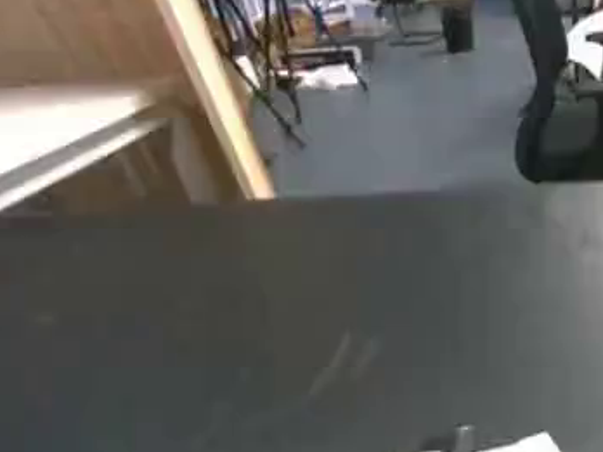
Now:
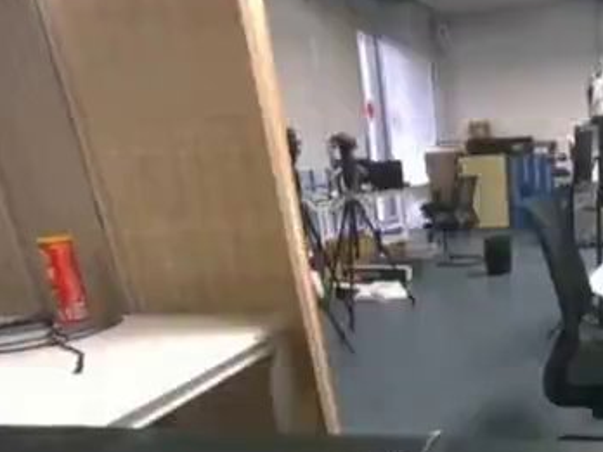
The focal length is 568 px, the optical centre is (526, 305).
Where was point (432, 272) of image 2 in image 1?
[385, 53]
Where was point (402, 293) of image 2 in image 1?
[352, 78]
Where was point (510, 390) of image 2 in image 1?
[480, 176]
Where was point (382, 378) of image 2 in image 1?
[339, 172]
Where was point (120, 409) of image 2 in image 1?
out of view
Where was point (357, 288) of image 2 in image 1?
[299, 76]
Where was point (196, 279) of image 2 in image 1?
[54, 42]
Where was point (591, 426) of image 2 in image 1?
hidden
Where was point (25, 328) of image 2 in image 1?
out of view
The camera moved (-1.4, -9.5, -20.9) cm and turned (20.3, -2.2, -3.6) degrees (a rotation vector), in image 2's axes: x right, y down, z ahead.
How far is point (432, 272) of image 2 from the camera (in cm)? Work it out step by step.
Same point in image 1: (385, 53)
Lens distortion: small
Corrected for the turn = (385, 53) rotated by (-20.3, 2.2, 3.6) degrees = (428, 263)
Disparity in y = 263 - 272 = -9 px, too small to triangulate
Depth by eye ~ 591.5 cm
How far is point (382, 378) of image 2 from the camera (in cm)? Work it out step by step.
Same point in image 1: (339, 172)
Lens distortion: small
Corrected for the turn = (339, 172) rotated by (-20.3, 2.2, 3.6) degrees = (369, 366)
Disparity in x = 369 - 382 = -13 px
Pixels from centre = 369 - 526 = -157 px
Depth = (focal length * move right - pixels from centre * move ahead) / disparity = (568 * (-1.4) - (-157) * (-20.9)) / (-13) = (-795.2 - 3281.3) / (-13) = -4076.5 / (-13) = 313.6 cm
